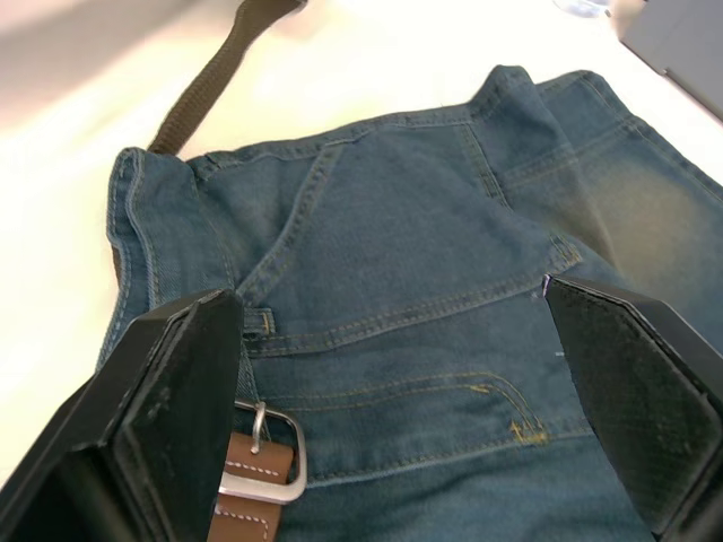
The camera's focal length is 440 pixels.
(1) Quick one: depth of pixel (275, 197)?
Solution: about 268 mm
(2) Quick one: depth of pixel (556, 108)?
Solution: about 368 mm
(3) Quick one: depth of pixel (626, 312)?
Solution: about 74 mm
(4) Quick one: depth of pixel (118, 409)?
Solution: about 56 mm
(5) Quick one: depth of pixel (513, 253)?
Solution: about 277 mm
(6) Quick one: depth of pixel (150, 344)?
Solution: about 66 mm
(7) Report the point-to-point distance between pixel (118, 409) and pixel (626, 312).
Solution: about 78 mm
(8) Taking 600 mm as the threshold, is pixel (407, 229) beyond it from the camera?
Solution: no
